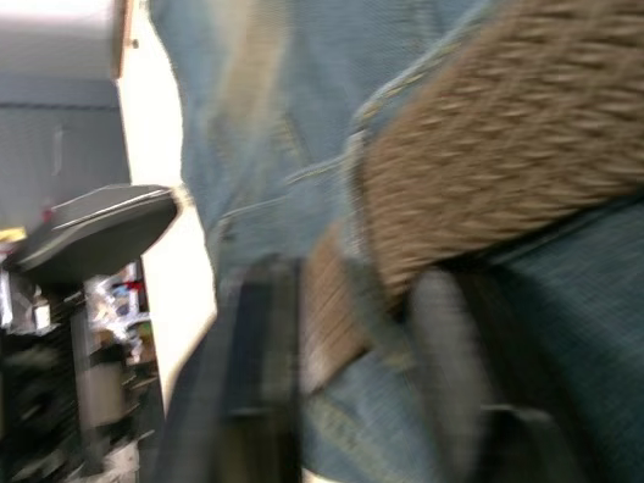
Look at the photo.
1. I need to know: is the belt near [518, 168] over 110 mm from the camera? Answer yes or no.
no
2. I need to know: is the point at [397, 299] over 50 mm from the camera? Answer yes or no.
yes
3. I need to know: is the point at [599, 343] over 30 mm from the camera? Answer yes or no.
yes
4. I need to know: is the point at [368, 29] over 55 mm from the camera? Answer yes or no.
yes
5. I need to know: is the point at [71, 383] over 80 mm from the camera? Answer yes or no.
yes
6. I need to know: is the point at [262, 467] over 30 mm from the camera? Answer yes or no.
yes
